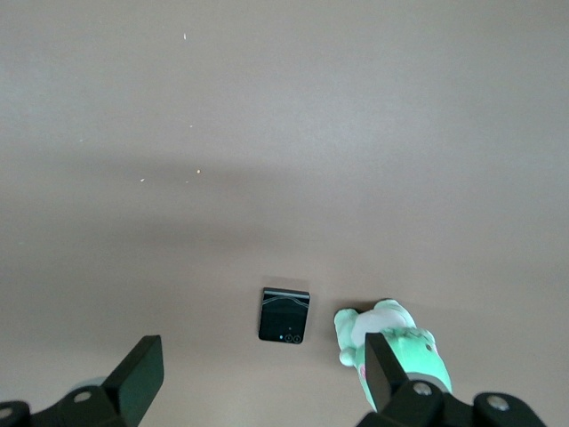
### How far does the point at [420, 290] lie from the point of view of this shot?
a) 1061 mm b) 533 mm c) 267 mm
b)

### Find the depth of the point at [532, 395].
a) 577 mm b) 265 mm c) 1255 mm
a)

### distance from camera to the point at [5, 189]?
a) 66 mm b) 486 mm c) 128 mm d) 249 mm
b)

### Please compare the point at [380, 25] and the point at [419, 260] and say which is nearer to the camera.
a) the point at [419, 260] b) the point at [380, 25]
b)

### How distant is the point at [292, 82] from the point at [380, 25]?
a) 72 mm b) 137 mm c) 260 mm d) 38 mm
b)

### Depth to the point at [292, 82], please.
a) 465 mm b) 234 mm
a)

